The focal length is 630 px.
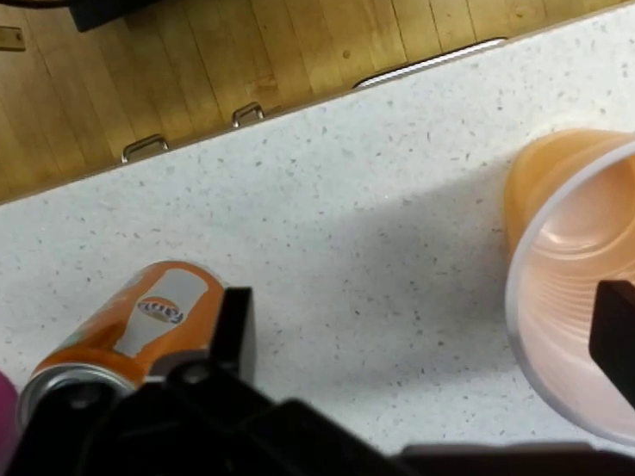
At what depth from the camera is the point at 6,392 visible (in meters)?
0.350

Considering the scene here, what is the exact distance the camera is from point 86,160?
1.362m

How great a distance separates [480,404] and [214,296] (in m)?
0.146

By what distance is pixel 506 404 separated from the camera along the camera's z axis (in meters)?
0.322

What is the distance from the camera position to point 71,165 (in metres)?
1.371

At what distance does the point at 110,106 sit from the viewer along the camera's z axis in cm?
132.0

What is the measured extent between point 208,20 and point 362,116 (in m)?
1.052

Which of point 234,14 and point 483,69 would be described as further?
point 234,14

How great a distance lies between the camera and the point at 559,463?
0.306 feet

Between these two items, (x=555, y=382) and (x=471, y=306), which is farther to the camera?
(x=471, y=306)

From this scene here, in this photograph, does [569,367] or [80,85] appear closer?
[569,367]

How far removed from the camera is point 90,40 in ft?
4.222

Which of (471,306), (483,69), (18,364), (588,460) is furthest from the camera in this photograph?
(18,364)

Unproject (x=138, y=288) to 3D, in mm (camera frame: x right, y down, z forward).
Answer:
(-81, 23, 285)

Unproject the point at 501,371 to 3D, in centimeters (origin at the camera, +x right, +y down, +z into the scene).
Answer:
(9.2, 6.7, 31.7)

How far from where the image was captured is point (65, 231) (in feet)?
1.075

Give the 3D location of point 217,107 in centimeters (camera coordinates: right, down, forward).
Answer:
(-20.5, -26.8, 129.3)

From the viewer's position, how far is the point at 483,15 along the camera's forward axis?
1242 millimetres

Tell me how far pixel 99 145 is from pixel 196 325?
117.4 cm

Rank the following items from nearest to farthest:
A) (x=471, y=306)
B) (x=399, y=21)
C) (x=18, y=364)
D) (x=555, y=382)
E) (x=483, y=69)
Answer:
(x=555, y=382) → (x=483, y=69) → (x=471, y=306) → (x=18, y=364) → (x=399, y=21)

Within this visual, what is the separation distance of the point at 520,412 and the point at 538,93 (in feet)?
0.518

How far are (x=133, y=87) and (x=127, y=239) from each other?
106.3cm

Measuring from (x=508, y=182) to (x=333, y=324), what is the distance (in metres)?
0.111
